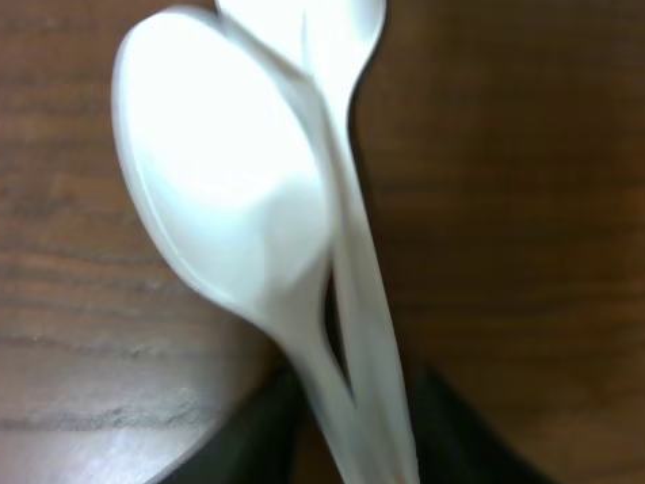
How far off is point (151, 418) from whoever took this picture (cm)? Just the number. 10.0
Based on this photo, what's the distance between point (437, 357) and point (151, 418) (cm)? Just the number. 6.6
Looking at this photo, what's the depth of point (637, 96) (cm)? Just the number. 10.2
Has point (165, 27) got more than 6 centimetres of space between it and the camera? Yes
